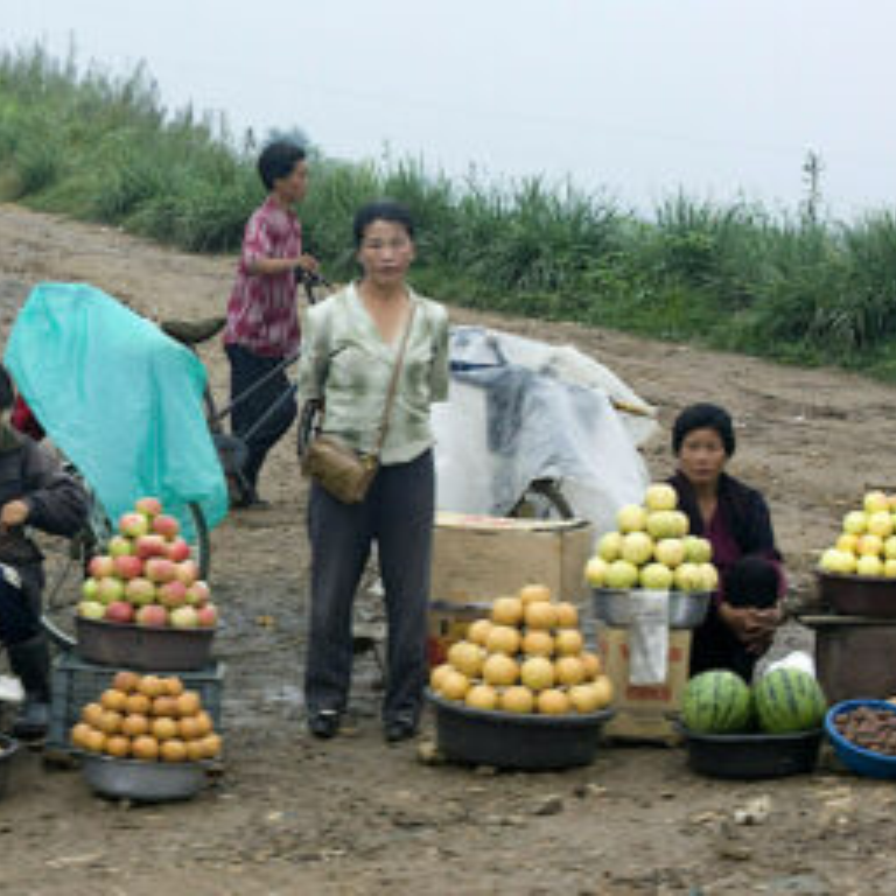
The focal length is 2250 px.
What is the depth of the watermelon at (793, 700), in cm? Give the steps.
Edges: (751, 700), (826, 700)
Real size ≈ 24.8 cm
Apparent size = 826 − 751 = 75 px
Depth = focal length × real size / apparent size = 2250 × 24.8 / 75 = 744.0 cm
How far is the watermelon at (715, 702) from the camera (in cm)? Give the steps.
Edges: (681, 703), (751, 703)
Real size ≈ 23.6 cm
Apparent size = 751 − 681 = 70 px
Depth = focal length × real size / apparent size = 2250 × 23.6 / 70 = 758.6 cm
